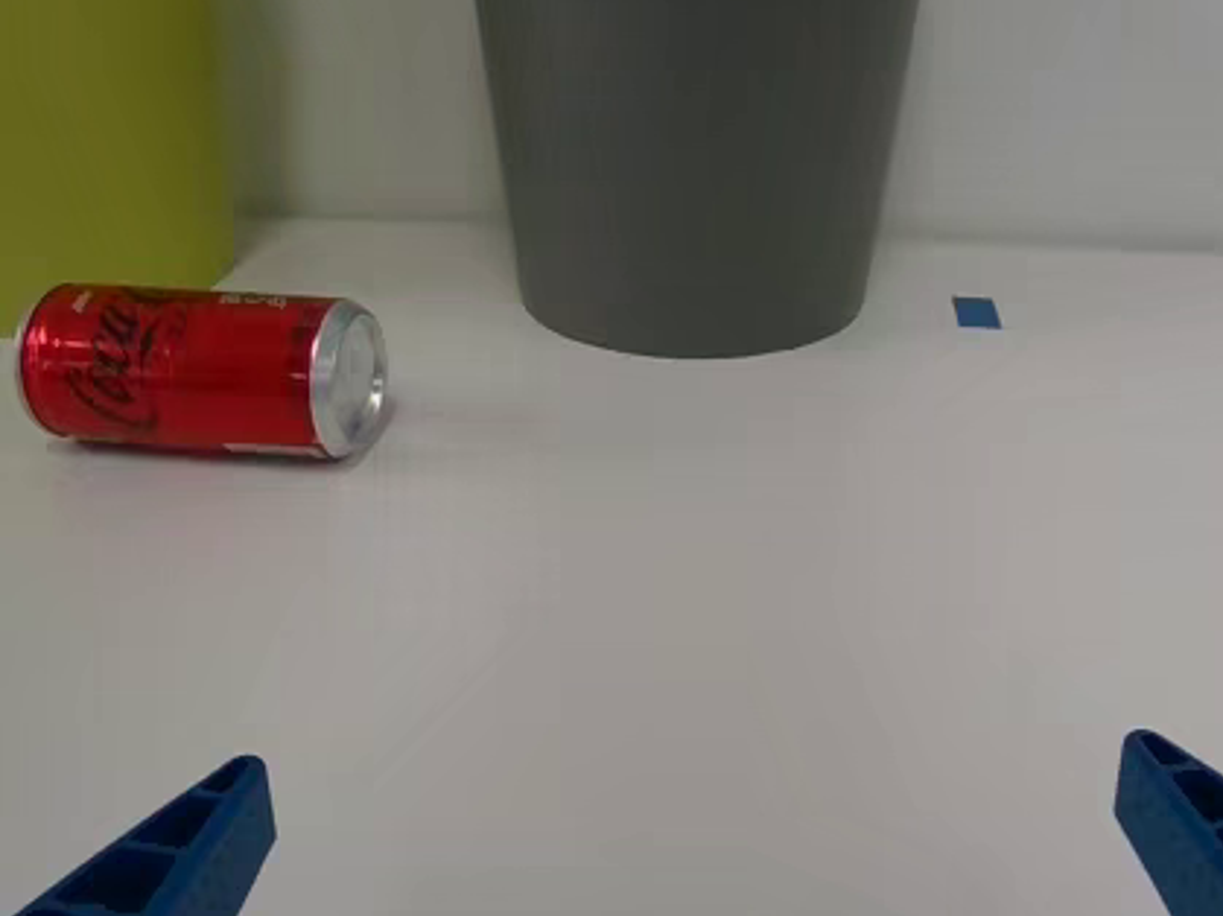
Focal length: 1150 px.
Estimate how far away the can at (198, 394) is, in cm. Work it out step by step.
Physical size: about 5.1 cm
Edge pixels: (196, 451), (204, 294)
Size in the image = sqrt((204 - 196)^2 + (451 - 294)^2) = 157 px
Distance = focal length * physical size / size in the image = 1150 * 5.1 / 157 = 37.4 cm
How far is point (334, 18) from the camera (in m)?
0.580
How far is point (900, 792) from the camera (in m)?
0.256
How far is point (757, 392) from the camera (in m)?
0.440
